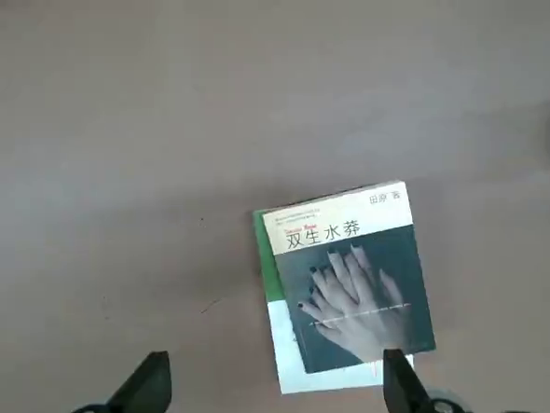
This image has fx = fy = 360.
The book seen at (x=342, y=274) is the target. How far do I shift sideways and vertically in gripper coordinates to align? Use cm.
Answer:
5.9 cm right / 3.6 cm down.
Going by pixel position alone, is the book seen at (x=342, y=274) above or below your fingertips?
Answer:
Above.
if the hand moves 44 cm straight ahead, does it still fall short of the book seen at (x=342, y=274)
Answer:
nope
